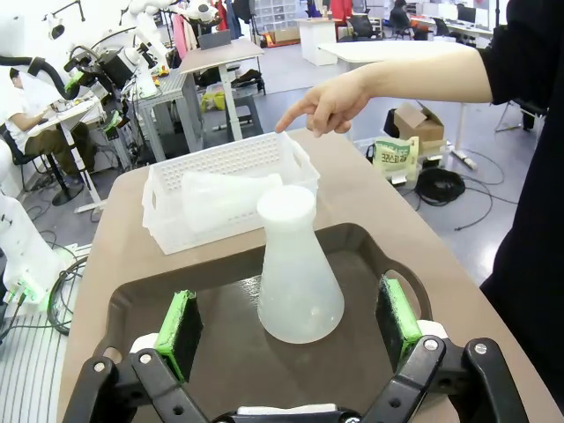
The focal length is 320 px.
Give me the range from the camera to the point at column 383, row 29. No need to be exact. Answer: 223 in
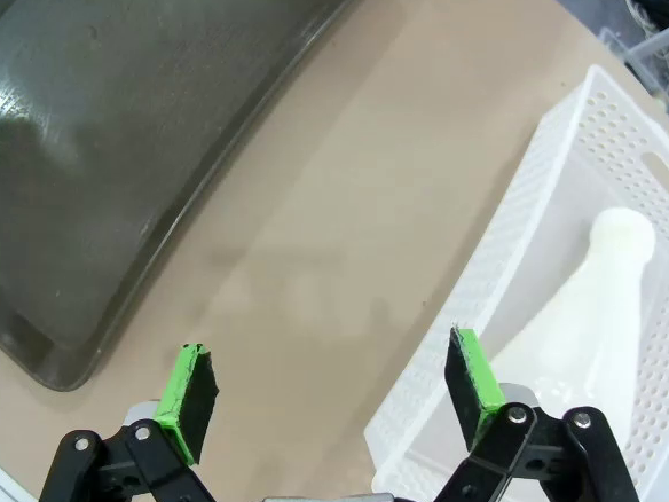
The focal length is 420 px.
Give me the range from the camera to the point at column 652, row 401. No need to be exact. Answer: 10 in
